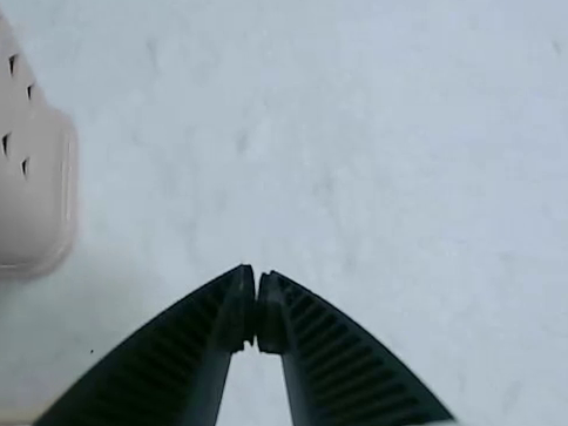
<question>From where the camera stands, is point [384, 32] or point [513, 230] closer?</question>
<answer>point [513, 230]</answer>
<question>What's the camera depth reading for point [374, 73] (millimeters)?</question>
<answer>264</answer>
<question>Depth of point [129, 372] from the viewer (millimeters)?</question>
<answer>96</answer>
